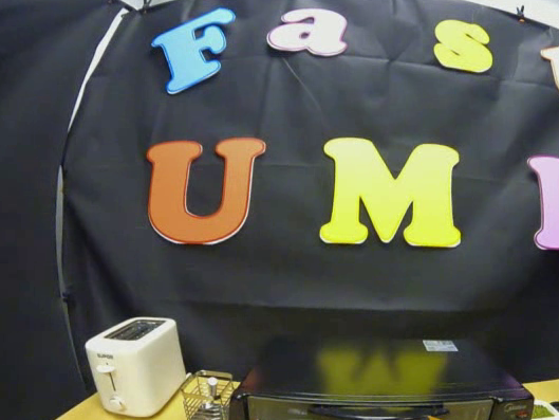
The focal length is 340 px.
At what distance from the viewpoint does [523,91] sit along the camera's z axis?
0.722 m

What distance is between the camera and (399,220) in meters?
0.700

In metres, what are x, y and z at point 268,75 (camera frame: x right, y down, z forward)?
(-0.045, -0.406, 0.833)

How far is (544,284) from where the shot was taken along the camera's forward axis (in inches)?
23.35

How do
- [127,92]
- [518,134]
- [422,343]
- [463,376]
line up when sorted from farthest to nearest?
1. [127,92]
2. [518,134]
3. [422,343]
4. [463,376]

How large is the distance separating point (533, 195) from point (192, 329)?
2.907 feet

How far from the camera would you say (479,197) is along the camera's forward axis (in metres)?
0.681

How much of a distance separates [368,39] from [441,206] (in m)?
0.576

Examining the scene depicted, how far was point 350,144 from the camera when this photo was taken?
758 mm

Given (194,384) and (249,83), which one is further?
(249,83)

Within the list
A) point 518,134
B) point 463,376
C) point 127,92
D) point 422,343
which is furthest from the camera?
point 127,92

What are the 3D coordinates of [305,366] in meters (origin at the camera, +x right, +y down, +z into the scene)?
(0.024, 0.198, 0.340)

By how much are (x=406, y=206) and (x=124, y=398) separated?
0.702 metres

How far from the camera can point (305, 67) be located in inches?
32.42

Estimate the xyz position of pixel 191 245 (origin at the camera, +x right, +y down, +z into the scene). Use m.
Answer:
(-0.203, 0.085, 0.756)

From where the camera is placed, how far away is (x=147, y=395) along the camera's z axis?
445 millimetres

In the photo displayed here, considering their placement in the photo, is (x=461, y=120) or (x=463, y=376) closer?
(x=463, y=376)

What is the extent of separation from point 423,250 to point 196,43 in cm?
91.2

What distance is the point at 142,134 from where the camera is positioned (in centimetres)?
82.9

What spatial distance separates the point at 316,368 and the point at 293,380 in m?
0.043

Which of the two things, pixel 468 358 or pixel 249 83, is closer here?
pixel 468 358

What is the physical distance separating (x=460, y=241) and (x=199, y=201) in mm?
604

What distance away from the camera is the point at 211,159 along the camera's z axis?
0.802m
